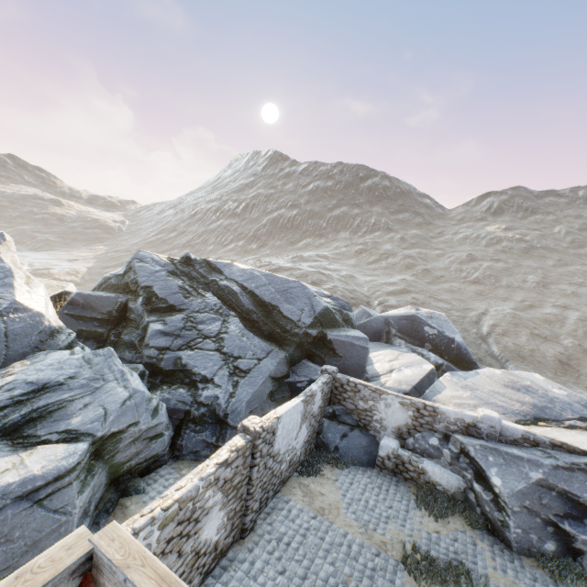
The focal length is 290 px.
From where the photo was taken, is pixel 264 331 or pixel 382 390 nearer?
pixel 382 390

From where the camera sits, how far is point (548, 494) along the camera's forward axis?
30.9 feet

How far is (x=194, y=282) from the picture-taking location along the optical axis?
17000 millimetres

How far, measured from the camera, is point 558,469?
9.53 meters

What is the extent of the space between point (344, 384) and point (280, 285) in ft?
24.0

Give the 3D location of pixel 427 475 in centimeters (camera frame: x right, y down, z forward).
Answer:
(513, 694, 1120)

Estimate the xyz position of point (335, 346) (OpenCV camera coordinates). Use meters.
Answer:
(2.22, 2.81, 15.64)

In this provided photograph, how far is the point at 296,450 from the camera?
10.9 m

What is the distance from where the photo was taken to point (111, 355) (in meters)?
11.2

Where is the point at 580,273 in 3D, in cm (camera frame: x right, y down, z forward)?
(5423, -373, 5553)

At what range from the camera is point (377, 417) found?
12711 mm

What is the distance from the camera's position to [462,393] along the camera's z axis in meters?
14.7

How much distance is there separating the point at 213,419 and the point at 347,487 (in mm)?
5592

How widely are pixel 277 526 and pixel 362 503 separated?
3166mm

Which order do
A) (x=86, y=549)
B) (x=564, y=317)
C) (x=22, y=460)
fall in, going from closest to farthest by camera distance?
(x=86, y=549) < (x=22, y=460) < (x=564, y=317)

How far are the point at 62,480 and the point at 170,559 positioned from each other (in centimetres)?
334

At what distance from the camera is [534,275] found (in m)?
54.3

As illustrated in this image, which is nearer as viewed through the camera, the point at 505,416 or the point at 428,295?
the point at 505,416

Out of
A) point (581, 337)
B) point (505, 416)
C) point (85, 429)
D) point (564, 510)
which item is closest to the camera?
point (85, 429)

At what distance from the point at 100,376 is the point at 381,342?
56.8 feet

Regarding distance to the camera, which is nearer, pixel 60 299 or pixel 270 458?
pixel 270 458

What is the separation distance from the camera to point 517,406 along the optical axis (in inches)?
564

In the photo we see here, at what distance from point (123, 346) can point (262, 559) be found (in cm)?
1156
